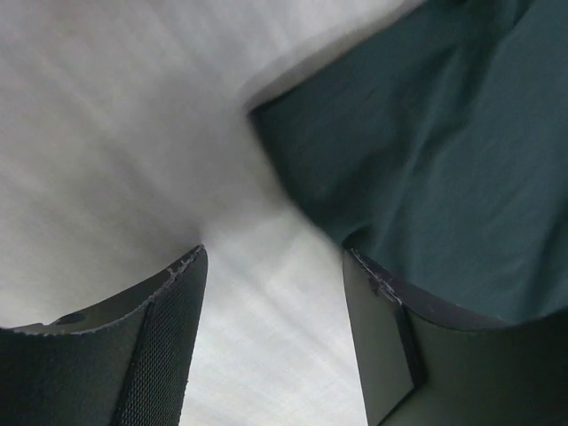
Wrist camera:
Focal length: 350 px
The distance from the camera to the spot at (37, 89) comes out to 10.5 centimetres.
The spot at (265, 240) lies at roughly 17.1 centimetres from the camera.
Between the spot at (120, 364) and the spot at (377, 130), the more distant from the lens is the spot at (377, 130).
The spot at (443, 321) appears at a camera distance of 7.3 centimetres.
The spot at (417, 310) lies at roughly 8.2 centimetres from the camera.
